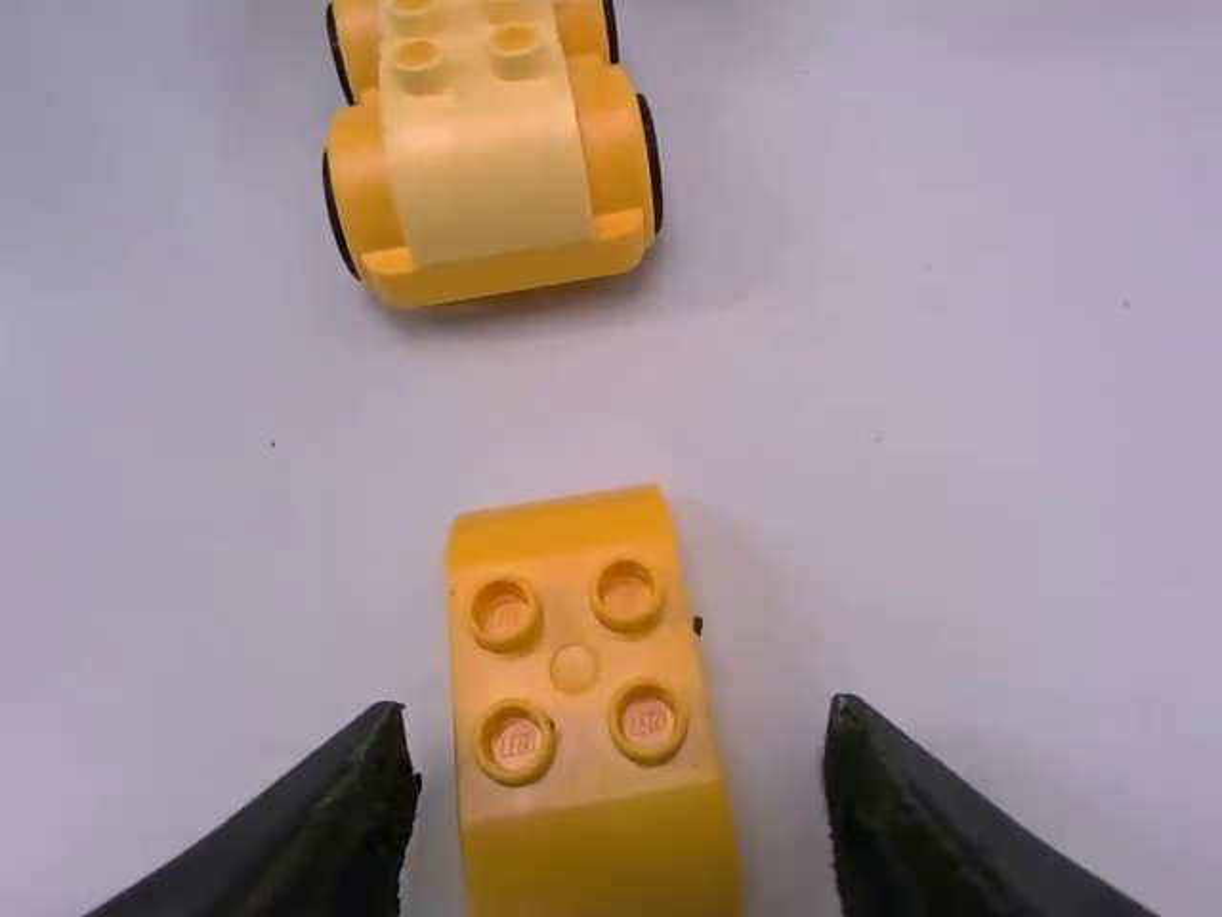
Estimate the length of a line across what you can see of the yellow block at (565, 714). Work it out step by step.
Actual size ≈ 3.0 cm
Endpoints: (455, 727), (707, 699)
Size in pixels = √((707 - 455)² + (727 - 699)²) = 254 px
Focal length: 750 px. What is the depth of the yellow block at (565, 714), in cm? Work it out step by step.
Depth = focal length · actual size / size in pixels = 750 · 3.0 / 254 = 8.9 cm
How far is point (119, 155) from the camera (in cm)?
18.0
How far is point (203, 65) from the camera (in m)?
0.196
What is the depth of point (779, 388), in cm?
13.6
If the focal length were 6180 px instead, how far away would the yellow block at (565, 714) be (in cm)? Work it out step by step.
Depth = focal length · actual size / size in pixels = 6180 · 3.0 / 254 = 73.0 cm
